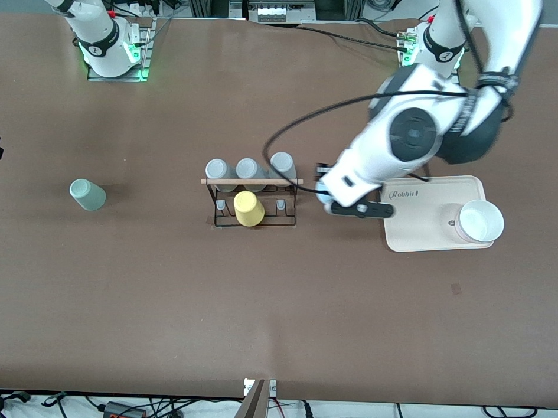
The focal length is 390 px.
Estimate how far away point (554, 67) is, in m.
1.292
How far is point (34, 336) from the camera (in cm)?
100.9
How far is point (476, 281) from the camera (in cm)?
105.5
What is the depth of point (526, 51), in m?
0.552
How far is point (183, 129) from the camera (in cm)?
121.2
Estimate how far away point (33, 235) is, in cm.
109.8
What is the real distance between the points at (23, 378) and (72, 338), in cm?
14.7
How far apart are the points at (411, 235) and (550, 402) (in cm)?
52.3
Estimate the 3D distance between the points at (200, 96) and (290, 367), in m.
0.863
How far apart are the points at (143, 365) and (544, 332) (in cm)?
104.9
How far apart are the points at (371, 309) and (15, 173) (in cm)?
111.3
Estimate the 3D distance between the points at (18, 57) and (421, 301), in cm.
148.6
